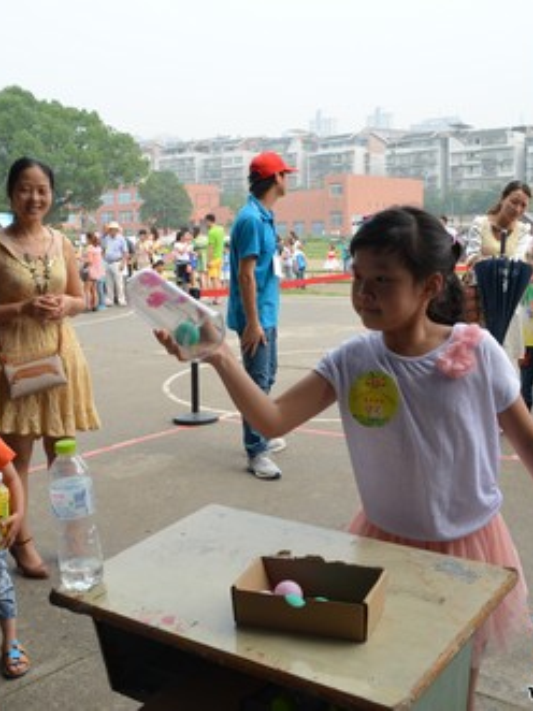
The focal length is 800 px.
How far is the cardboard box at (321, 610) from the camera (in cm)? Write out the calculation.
Opposite edges: (231, 585), (383, 605)
Real size ≈ 31.0 cm
Apparent size = sqrt((383 - 231)^2 + (605 - 585)^2) = 153 px
Distance = focal length * real size / apparent size = 800 * 31.0 / 153 = 162.1 cm
